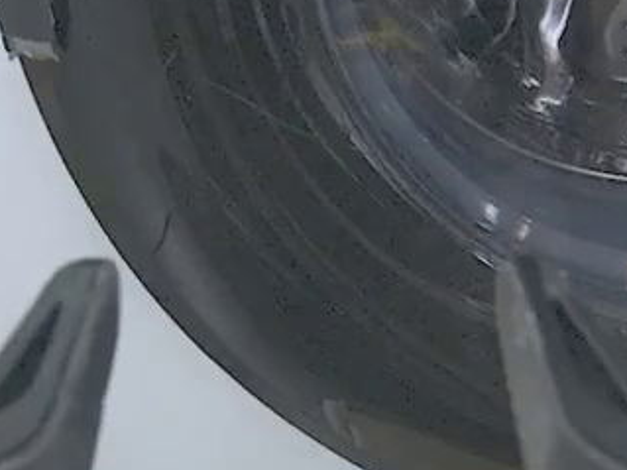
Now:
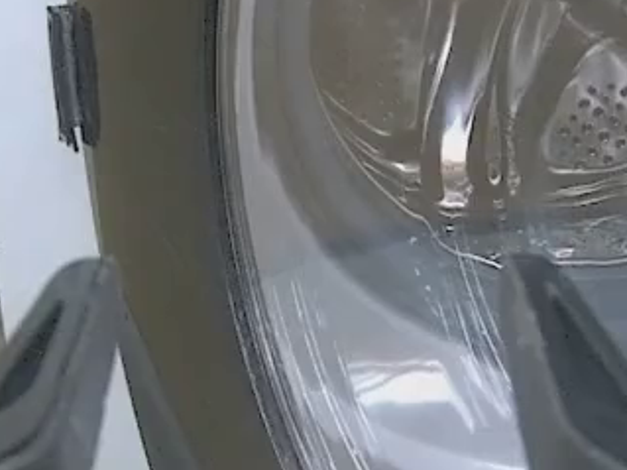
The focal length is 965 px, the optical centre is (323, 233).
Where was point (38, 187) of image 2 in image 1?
out of view
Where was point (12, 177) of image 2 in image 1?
out of view
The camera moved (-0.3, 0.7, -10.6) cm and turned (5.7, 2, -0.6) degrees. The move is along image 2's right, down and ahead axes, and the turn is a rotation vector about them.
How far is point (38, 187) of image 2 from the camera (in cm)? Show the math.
In image 1: out of view, so can't triangulate
Depth ~ 46.6 cm
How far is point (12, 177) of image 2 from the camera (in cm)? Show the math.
In image 1: out of view, so can't triangulate
Depth ~ 46.7 cm
